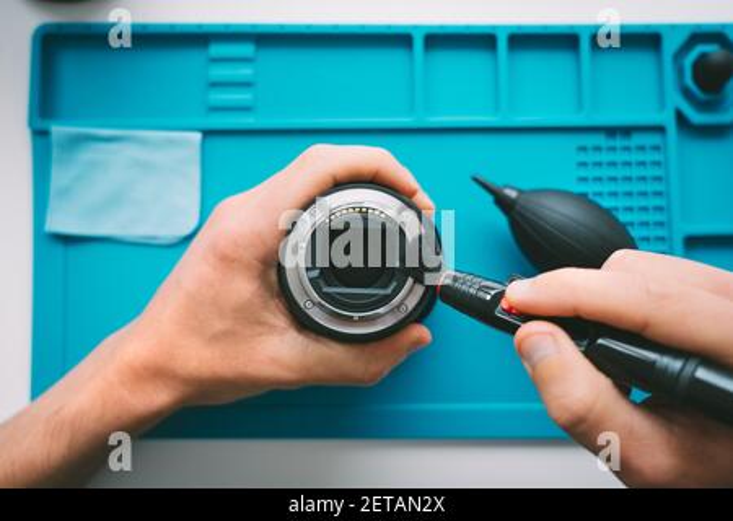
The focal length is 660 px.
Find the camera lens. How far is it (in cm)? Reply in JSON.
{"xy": [357, 264], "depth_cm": 25.4}
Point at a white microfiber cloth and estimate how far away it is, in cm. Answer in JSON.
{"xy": [124, 184], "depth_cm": 36.6}
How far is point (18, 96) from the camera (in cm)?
37.3
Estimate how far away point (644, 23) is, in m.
0.375
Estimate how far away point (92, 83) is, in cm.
37.2
